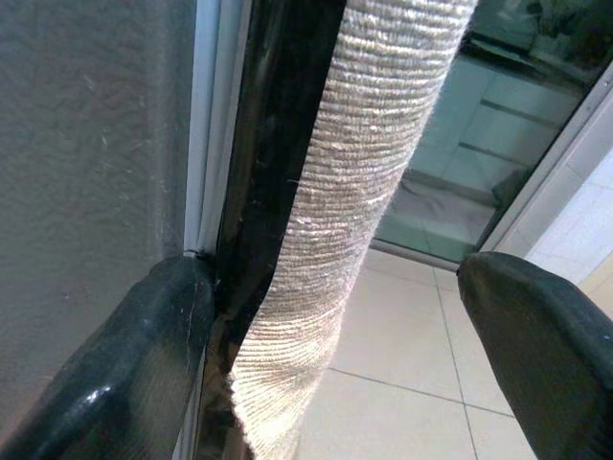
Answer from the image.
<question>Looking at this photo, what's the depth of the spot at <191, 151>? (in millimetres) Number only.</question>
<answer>73</answer>
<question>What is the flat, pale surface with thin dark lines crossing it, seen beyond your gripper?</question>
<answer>It is a tiled floor.</answer>
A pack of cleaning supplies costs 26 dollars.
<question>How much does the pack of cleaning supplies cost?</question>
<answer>The pack of cleaning supplies costs 26 dollars.</answer>
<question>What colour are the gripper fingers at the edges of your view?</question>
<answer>Black</answer>
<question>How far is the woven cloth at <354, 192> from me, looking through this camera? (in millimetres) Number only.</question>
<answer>67</answer>
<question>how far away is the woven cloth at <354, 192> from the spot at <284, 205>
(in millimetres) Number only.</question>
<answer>12</answer>
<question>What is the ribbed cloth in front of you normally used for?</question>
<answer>A cloth like this is normally used for wiping and cleaning surfaces.</answer>
